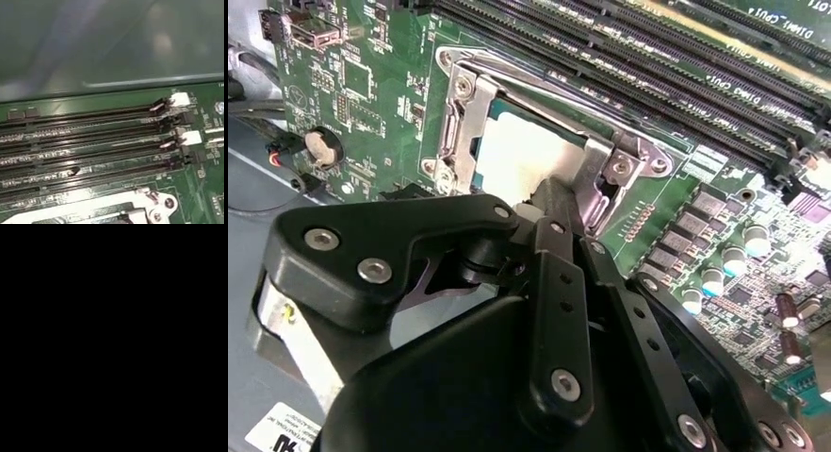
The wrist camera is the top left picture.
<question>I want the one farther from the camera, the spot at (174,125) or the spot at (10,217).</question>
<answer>spot at (174,125)</answer>
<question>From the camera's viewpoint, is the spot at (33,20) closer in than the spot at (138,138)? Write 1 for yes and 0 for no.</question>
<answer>1</answer>
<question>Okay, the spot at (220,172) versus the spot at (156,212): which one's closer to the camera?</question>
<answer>spot at (156,212)</answer>
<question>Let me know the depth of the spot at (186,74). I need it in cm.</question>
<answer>22.3</answer>
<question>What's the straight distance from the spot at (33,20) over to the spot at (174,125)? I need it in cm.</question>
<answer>10.5</answer>
